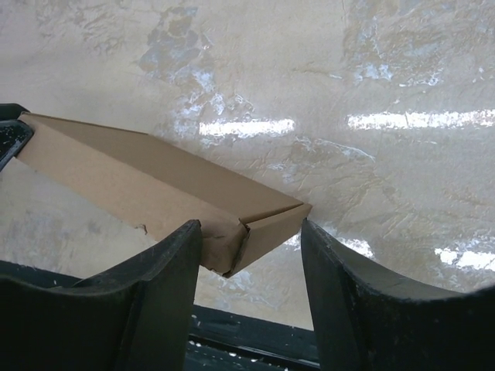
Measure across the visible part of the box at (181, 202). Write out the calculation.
Real size ≈ 18.7 cm
Endpoints: (33, 138), (278, 245)
Size in the image = √((278 - 33)² + (245 - 138)²) = 267 px
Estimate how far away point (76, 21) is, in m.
0.38
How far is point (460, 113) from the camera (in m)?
0.22
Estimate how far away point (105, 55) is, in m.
0.36
